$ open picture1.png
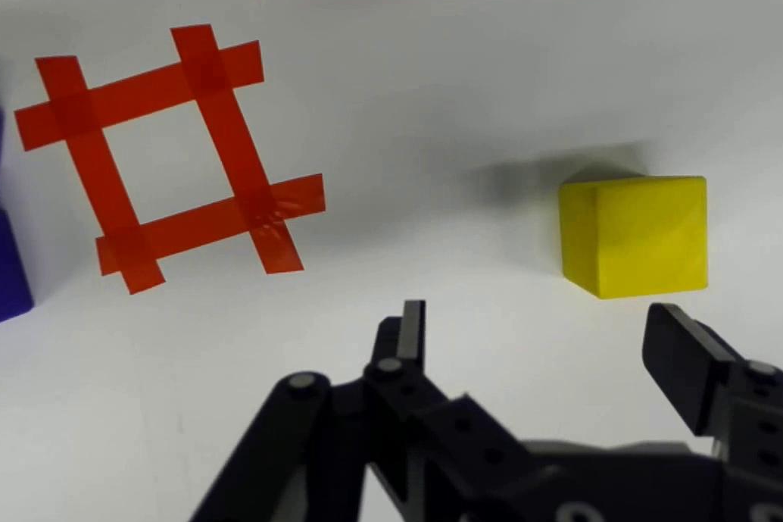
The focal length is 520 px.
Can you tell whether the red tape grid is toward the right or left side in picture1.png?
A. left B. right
A
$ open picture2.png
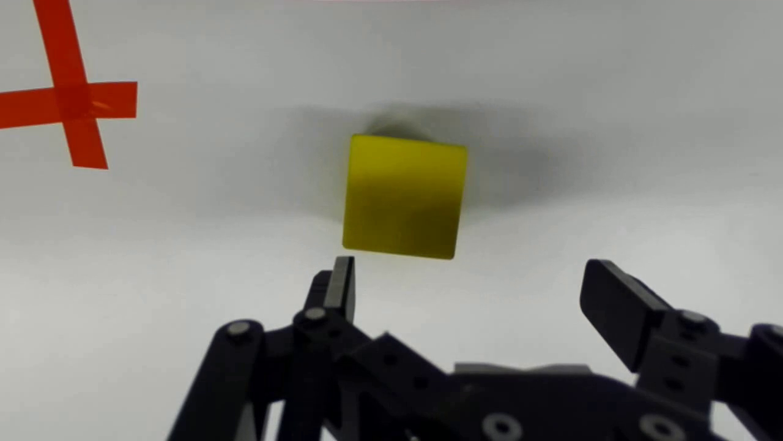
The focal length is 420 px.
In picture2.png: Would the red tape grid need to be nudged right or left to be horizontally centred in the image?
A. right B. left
A
